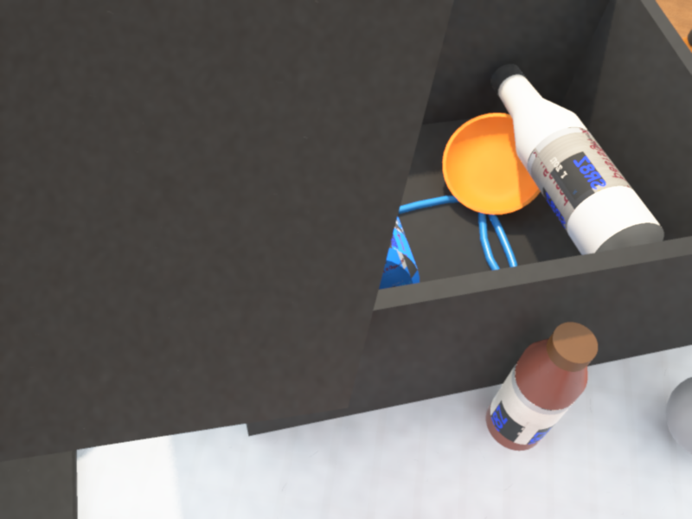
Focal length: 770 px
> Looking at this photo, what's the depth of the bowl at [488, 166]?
about 73.5cm
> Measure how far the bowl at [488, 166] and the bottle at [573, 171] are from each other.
about 13.2cm
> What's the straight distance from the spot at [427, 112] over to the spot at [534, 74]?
about 11.1cm
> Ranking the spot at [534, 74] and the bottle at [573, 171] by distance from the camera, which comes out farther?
the spot at [534, 74]
